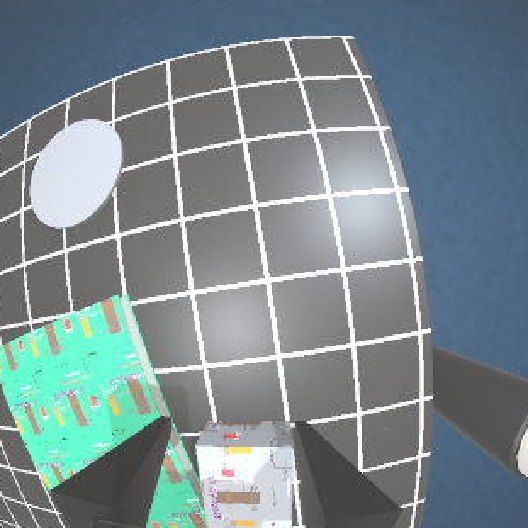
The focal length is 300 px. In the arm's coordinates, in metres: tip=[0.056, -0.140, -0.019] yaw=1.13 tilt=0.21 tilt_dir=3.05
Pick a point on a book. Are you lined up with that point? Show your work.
Book: at (95, 404)
Where the gripper would land: (239, 404)
Gap right in the picture ≈ -0.106 m
Gap up in the picture ≈ -0.006 m
Picture right, in the arm's axes = (cos(yaw), sin(yaw)) = (cos(1.13), sin(1.13)) = (0.427, 0.904)
Picture up, in the arm's axes = (-sin(yaw), cos(yaw)) = (-0.904, 0.427)
Move = gap right · picture right + gap up · picture up = -0.106 · (0.427, 0.904) + (-0.006) · (-0.904, 0.427) = (-0.040, -0.098) m
Goal = tip + move = (0.056, -0.140) + (-0.040, -0.098) = (0.016, -0.238) m
Length of the move = √((-0.040)² + (-0.098)²) = 0.106 m
Lined up (within 0.02 m)? 0.106 ≥ 0.02, so no
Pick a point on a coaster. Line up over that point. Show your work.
Coaster: at (77, 174)
Where the gripper would land: (239, 404)
Gap right in the picture ≈ -0.136 m
Gap up in the picture ≈ 0.175 m
Picture right, in the arm's axes = (cos(yaw), sin(yaw)) = (cos(1.13), sin(1.13)) = (0.427, 0.904)
Picture up, in the arm's axes = (-sin(yaw), cos(yaw)) = (-0.904, 0.427)
Move = gap right · picture right + gap up · picture up = -0.136 · (0.427, 0.904) + 0.175 · (-0.904, 0.427) = (-0.216, -0.048) m
Goal = tip + move = (0.056, -0.140) + (-0.216, -0.048) = (-0.160, -0.188) m
Length of the move = √((-0.216)² + (-0.048)²) = 0.221 m
Lined up before moving (within 0.02 m)? 0.221 ≥ 0.02, so no
